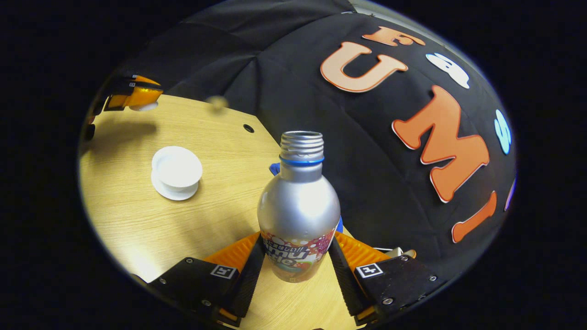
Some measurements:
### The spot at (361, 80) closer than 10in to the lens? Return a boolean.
False

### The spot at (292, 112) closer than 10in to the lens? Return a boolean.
False

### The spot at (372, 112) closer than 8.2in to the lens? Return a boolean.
False

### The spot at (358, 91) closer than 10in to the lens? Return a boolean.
False

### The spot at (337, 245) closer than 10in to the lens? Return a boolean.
True

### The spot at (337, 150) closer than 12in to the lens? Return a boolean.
False

